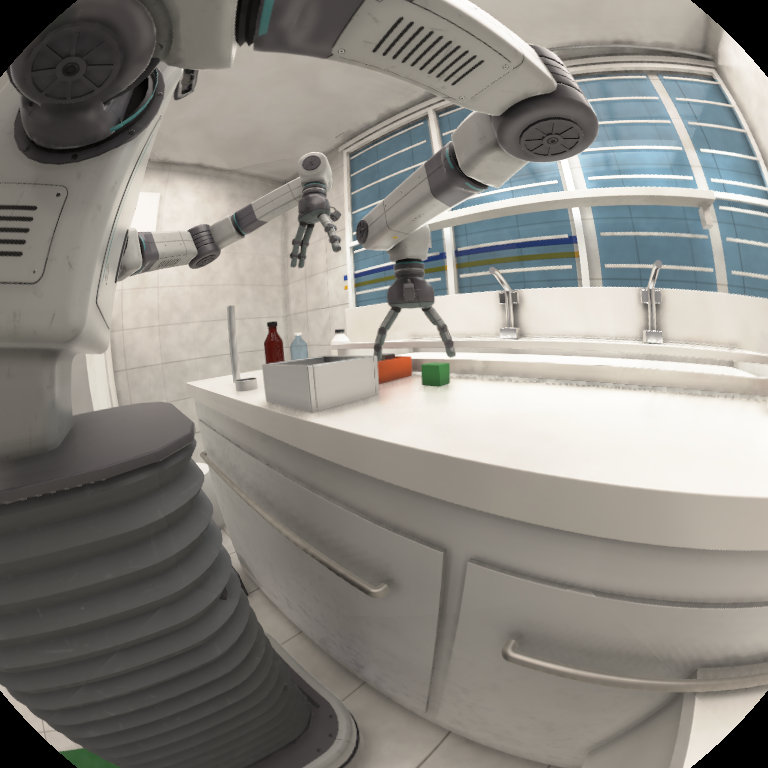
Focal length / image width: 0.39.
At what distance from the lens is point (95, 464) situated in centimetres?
13.7

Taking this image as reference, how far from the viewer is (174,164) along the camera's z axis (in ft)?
5.15

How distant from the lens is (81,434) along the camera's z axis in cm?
19.8

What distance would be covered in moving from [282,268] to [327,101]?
161.1 centimetres

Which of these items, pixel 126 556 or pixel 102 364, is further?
pixel 102 364

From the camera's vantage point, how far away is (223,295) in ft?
7.16

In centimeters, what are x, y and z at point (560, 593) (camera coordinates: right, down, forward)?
(17.2, 20.4, 20.1)

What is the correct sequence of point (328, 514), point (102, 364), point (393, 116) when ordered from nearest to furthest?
point (328, 514) < point (102, 364) < point (393, 116)

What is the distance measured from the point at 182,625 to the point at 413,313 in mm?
1226

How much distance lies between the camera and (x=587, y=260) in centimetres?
107.7

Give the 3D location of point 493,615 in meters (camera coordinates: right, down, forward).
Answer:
(0.127, 0.269, 0.253)

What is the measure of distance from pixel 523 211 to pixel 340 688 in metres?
1.94

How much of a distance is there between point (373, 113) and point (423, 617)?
260.2cm

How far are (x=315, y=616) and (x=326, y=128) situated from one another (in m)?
2.81

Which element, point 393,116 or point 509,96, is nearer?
point 509,96

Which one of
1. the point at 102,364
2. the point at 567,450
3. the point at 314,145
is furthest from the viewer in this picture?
the point at 314,145

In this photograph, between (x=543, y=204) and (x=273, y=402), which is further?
(x=543, y=204)

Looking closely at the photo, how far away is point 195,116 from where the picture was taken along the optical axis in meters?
1.13

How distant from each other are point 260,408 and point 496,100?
524 millimetres

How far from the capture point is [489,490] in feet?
0.76

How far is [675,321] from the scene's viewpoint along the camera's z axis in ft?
1.91

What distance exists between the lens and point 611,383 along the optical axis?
488 mm

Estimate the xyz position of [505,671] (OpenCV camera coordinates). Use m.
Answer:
(0.169, 0.399, 0.246)
